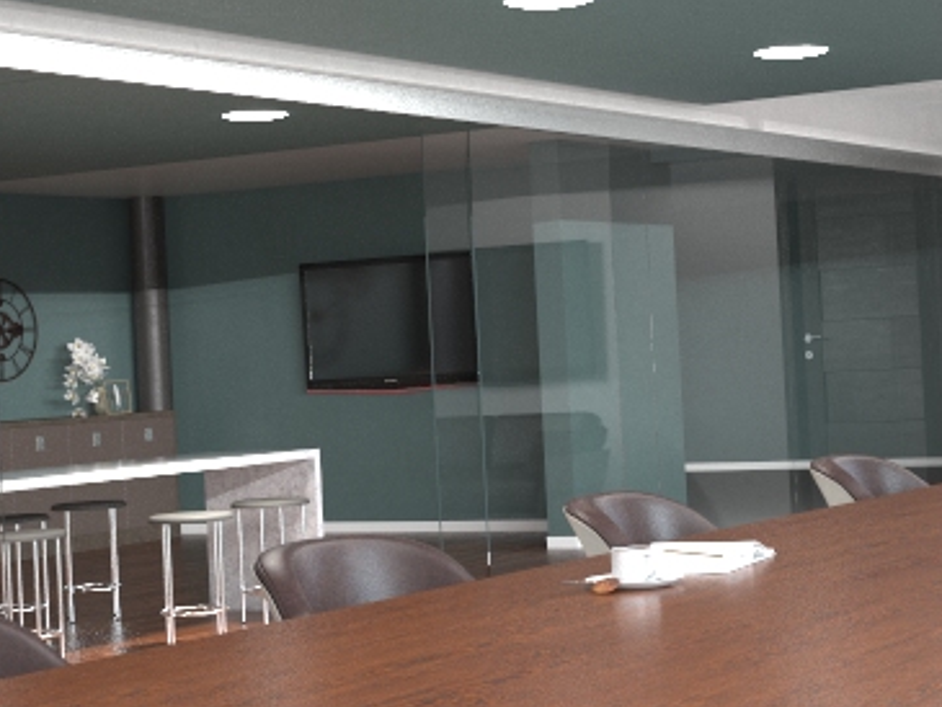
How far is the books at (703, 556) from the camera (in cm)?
365.4
